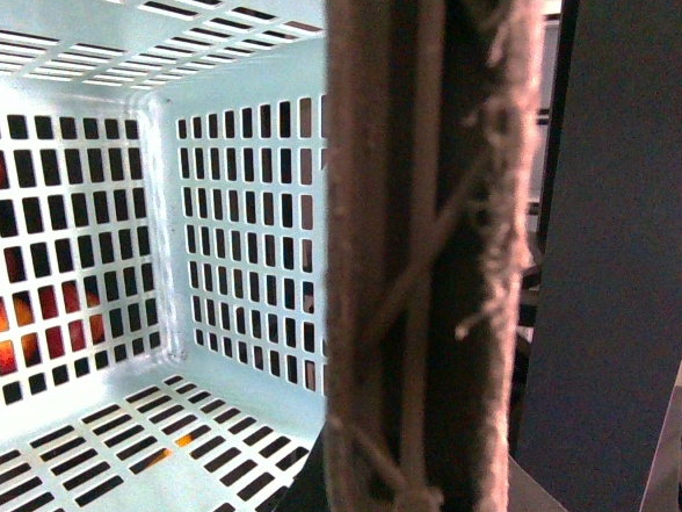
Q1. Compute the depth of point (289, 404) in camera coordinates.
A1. About 33.6 cm.

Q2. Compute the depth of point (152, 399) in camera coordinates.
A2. About 34.4 cm.

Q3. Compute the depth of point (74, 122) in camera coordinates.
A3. About 30.0 cm.

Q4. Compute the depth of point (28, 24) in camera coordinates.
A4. About 19.0 cm.

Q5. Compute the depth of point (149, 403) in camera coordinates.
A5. About 34.0 cm.

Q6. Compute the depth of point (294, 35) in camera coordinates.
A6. About 22.7 cm.

